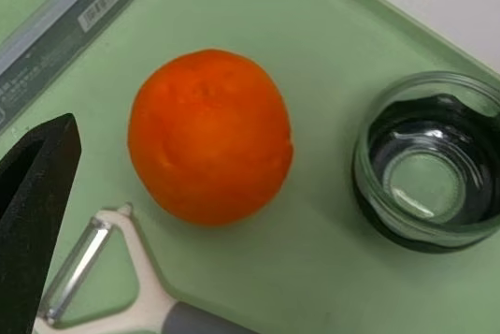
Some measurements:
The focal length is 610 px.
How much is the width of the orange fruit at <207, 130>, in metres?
0.069
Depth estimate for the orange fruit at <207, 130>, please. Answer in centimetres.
24.1
